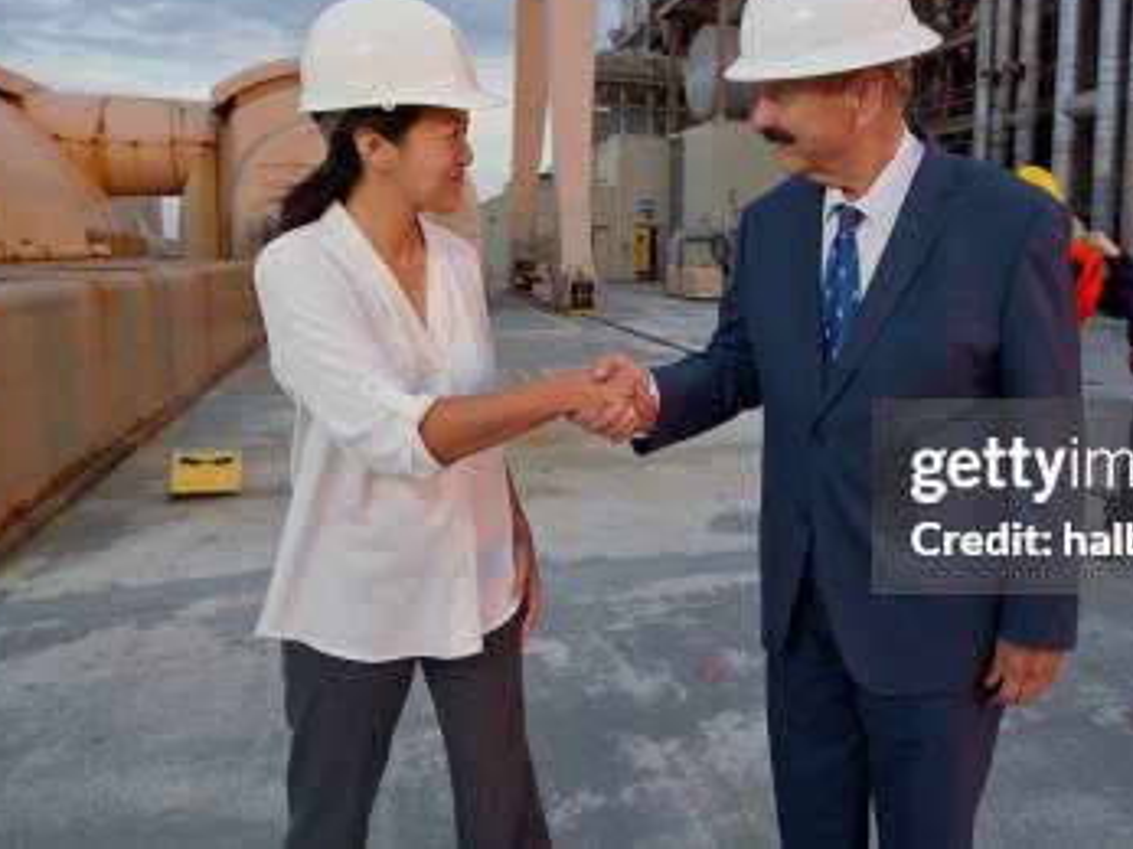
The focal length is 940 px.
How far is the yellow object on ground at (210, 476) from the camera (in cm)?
473.0
